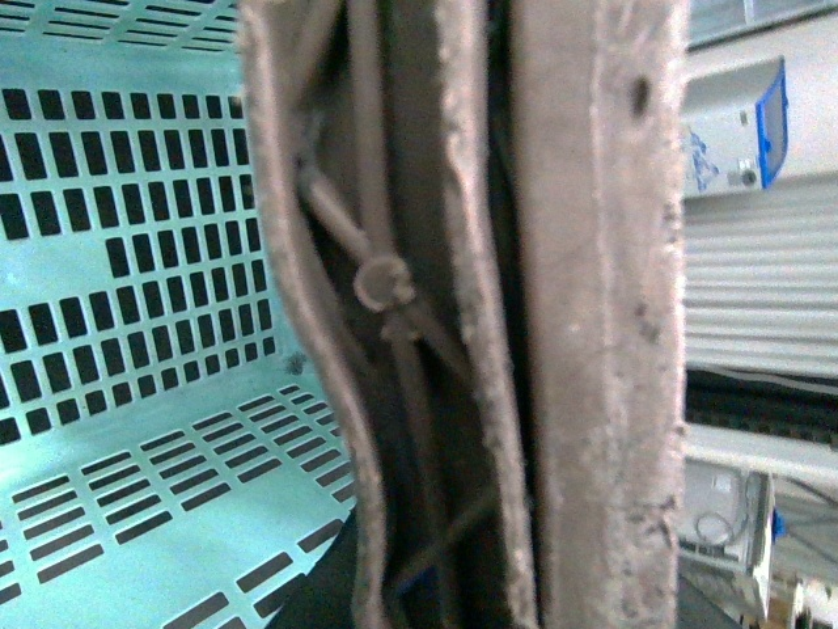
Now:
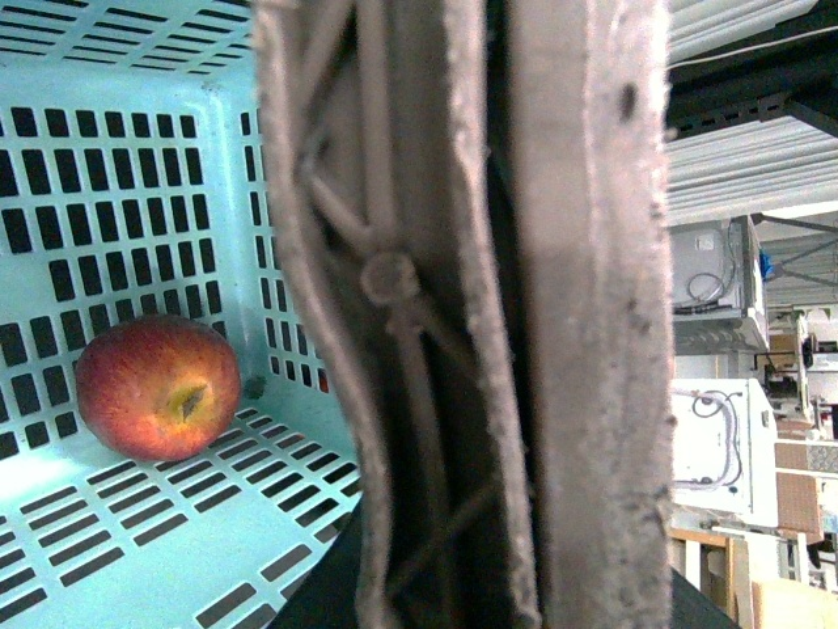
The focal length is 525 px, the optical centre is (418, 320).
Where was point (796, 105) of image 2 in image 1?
out of view
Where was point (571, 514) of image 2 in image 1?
on the gripper
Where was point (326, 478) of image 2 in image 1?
out of view
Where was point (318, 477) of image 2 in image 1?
out of view
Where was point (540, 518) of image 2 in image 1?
on the gripper
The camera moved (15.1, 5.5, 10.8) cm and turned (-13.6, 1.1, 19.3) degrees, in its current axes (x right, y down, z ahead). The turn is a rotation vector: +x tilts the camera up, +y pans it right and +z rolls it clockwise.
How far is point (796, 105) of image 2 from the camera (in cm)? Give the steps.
In image 1: out of view, so can't triangulate
Estimated depth ≈ 60.5 cm
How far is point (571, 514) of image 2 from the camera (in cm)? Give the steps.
In image 1: it moves with the camera, so can't triangulate
Estimated depth ≈ 5.4 cm
